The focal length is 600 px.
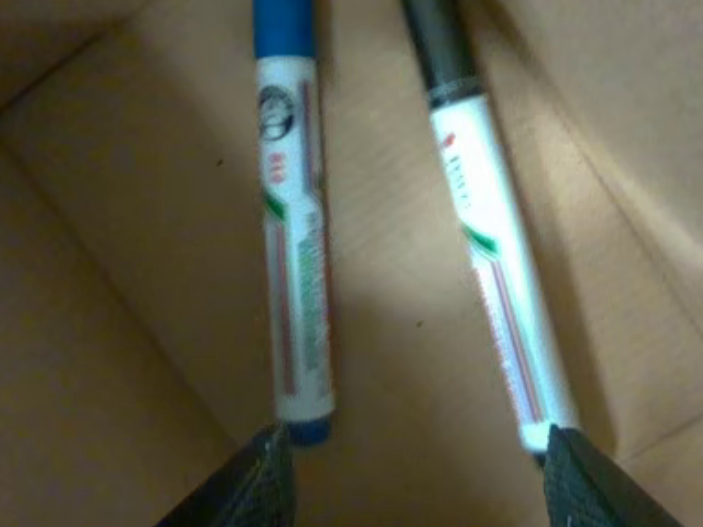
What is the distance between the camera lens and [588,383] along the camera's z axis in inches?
6.42

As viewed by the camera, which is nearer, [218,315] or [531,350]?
[531,350]

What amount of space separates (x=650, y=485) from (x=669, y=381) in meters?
0.029

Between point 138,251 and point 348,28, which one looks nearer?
point 348,28

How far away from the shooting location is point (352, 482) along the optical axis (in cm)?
17.8

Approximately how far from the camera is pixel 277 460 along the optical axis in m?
0.090

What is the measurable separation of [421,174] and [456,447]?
0.079 meters

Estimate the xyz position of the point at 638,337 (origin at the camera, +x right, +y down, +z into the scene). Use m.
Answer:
(0.080, 0.021, 0.159)

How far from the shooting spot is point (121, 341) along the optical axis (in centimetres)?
17.0

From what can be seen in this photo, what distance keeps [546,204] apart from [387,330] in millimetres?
57

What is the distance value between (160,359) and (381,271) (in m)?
0.069

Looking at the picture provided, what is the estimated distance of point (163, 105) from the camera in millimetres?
170

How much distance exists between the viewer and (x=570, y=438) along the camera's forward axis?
84 millimetres

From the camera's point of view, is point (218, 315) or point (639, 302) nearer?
point (639, 302)

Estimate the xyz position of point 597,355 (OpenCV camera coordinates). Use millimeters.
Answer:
(70, 26, 161)

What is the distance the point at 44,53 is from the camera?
158 mm

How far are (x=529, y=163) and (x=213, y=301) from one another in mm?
98

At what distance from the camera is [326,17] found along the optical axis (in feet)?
0.520

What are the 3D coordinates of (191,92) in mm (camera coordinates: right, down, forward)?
(-44, -47, 168)

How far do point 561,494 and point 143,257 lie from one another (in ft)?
0.444

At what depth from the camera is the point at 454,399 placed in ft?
0.557
